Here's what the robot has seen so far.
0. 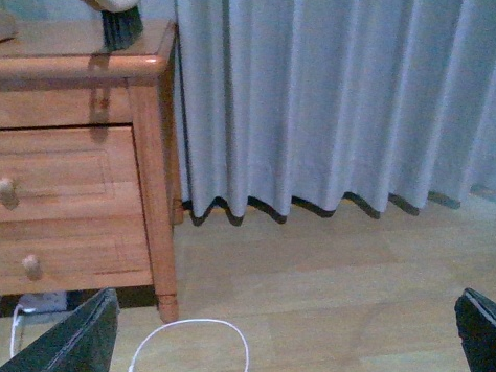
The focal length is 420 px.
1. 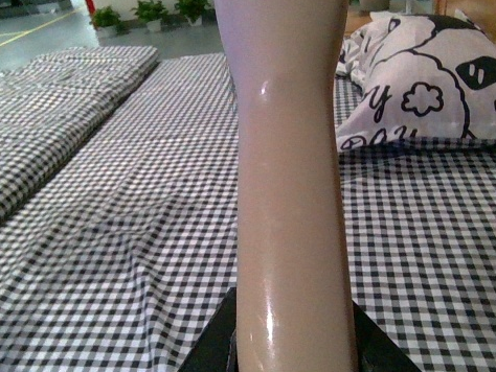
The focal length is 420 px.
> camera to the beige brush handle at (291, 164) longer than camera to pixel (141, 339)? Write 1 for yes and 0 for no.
0
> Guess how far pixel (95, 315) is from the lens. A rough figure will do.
about 59 centimeters
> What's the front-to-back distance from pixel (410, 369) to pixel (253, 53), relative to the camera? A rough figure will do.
about 4 centimeters
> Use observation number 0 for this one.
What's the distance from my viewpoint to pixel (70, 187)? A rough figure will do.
about 61 centimeters
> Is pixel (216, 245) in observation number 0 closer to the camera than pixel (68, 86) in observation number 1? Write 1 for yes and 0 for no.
1
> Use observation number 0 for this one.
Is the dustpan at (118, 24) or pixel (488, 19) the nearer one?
the dustpan at (118, 24)
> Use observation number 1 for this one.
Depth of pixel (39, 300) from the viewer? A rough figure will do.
about 63 centimeters
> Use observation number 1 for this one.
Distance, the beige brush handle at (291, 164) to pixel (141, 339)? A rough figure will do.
about 52 centimeters
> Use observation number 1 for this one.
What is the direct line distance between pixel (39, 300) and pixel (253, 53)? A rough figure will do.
about 65 centimeters
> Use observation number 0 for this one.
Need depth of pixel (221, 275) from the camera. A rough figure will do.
about 97 centimeters
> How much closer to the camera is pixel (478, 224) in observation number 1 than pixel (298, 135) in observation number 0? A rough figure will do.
32 centimeters
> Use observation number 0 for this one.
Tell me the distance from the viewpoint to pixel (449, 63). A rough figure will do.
about 88 centimeters
